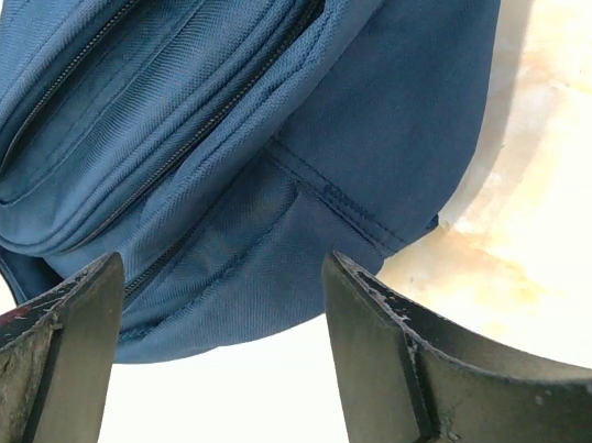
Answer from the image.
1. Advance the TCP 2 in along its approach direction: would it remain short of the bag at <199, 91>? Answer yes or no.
No.
